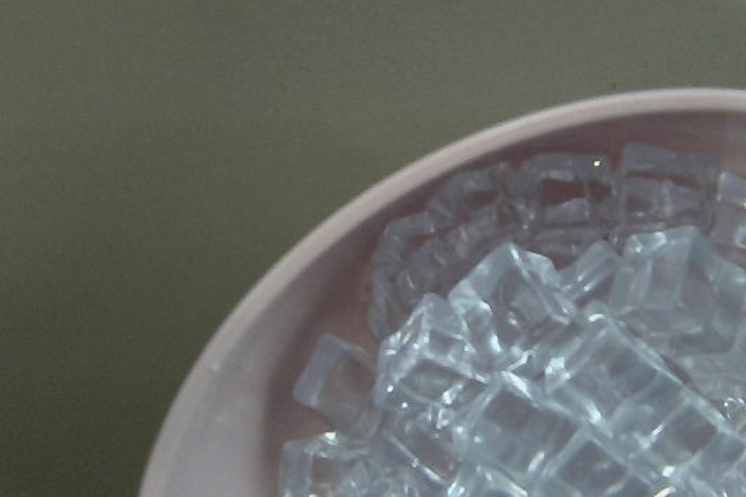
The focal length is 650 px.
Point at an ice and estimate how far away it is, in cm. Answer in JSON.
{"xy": [335, 383], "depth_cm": 17.7}
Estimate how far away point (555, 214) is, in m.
0.16
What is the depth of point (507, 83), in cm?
19.8
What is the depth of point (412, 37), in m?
0.19
